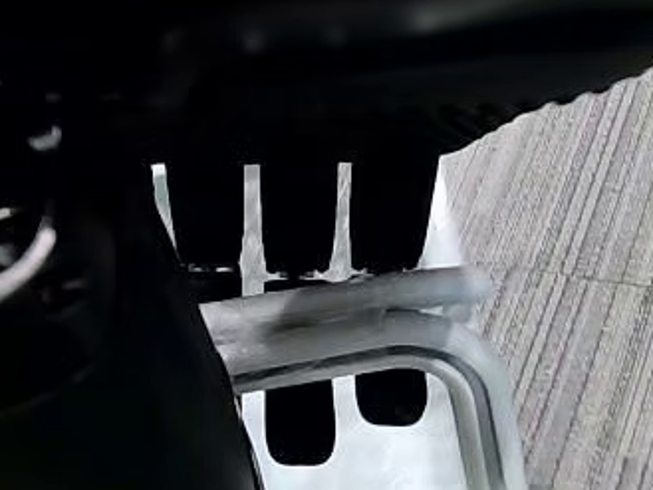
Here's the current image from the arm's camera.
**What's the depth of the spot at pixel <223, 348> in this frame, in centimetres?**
I'd estimate 9.8 cm.

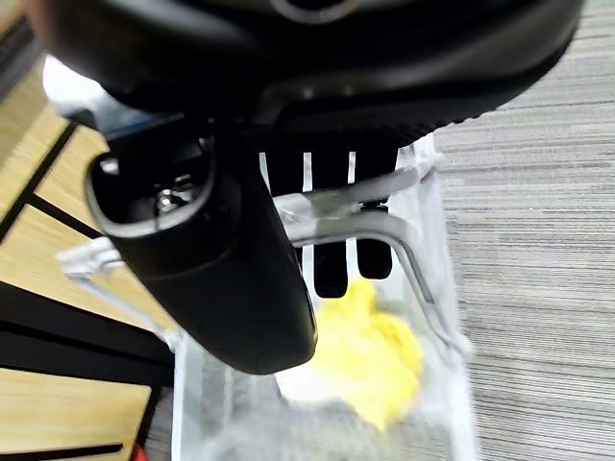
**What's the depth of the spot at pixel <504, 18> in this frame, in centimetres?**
I'd estimate 4.1 cm.

